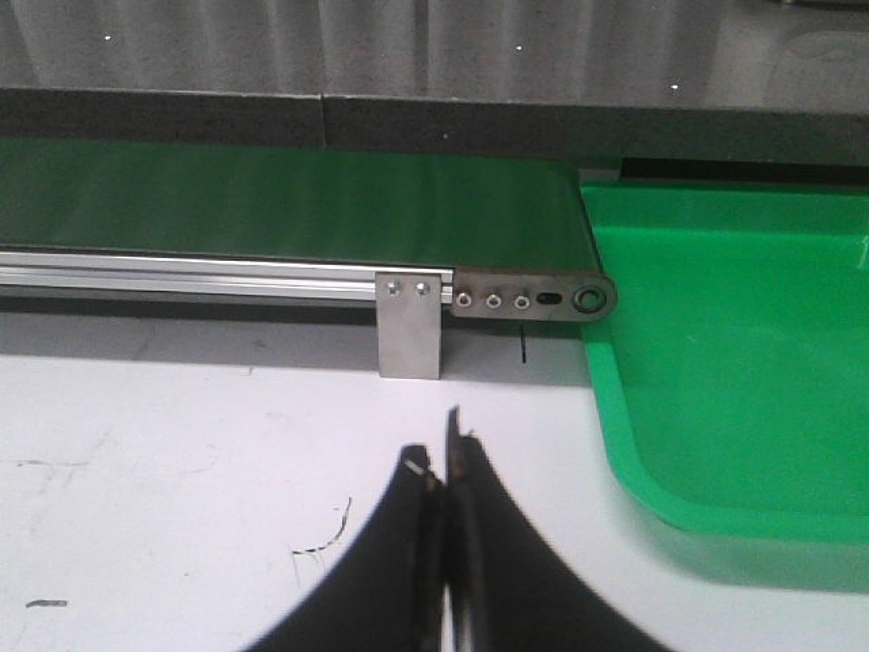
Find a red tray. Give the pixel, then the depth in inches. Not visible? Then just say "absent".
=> absent
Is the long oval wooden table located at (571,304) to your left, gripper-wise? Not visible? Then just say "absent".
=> absent
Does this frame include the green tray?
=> yep
